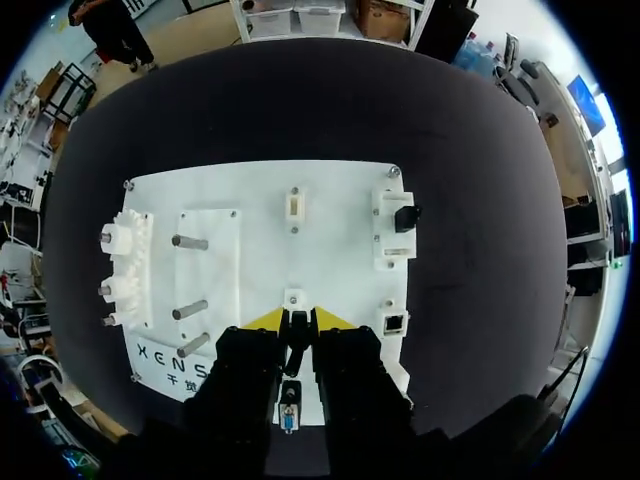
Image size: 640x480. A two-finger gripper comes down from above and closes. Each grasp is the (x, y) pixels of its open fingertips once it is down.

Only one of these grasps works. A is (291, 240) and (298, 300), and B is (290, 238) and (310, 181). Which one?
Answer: B

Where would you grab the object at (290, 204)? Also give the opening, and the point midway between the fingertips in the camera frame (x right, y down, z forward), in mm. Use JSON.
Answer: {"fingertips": [[275, 207], [319, 208]], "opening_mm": 35, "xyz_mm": [-9, -20, 166]}

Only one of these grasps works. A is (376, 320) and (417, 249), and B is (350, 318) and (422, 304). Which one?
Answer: B

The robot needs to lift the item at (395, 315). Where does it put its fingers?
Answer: [[363, 324], [412, 318]]

